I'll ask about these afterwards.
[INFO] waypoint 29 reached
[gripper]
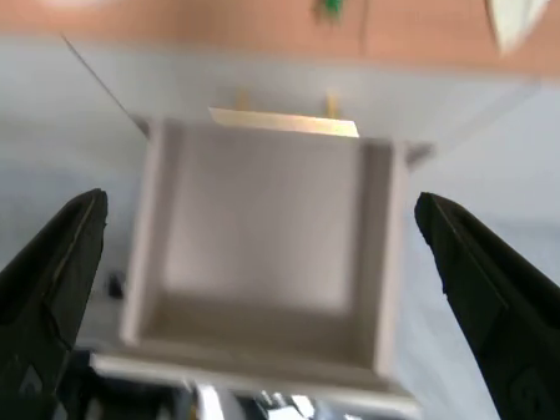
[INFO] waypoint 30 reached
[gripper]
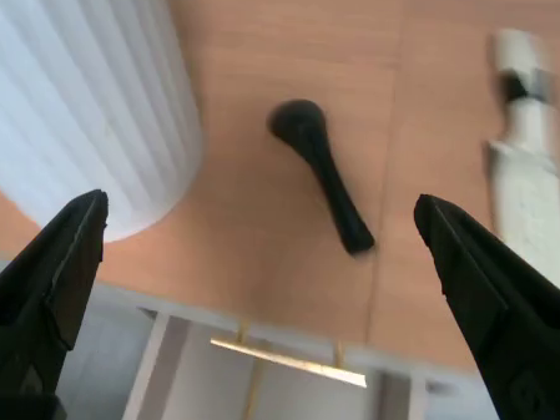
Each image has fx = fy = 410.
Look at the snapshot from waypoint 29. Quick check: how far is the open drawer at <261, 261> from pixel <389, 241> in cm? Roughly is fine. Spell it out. twenty-two centimetres
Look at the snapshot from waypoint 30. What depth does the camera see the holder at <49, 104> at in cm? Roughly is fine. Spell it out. nineteen centimetres
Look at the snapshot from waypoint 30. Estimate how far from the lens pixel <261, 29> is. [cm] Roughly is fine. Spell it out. forty centimetres
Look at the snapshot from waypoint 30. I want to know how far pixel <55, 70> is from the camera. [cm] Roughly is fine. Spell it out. eighteen centimetres
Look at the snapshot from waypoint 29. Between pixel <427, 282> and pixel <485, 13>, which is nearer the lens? pixel <485, 13>
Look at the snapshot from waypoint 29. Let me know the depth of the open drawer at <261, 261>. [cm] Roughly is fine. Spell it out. sixty-six centimetres
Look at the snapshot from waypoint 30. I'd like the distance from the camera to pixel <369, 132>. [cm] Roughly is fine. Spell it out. thirty-four centimetres
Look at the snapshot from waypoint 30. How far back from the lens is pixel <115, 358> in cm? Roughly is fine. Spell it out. ninety-seven centimetres
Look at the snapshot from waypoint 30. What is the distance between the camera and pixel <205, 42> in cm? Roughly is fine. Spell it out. thirty-nine centimetres
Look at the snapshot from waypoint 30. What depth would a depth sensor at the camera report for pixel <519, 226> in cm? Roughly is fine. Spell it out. thirty centimetres
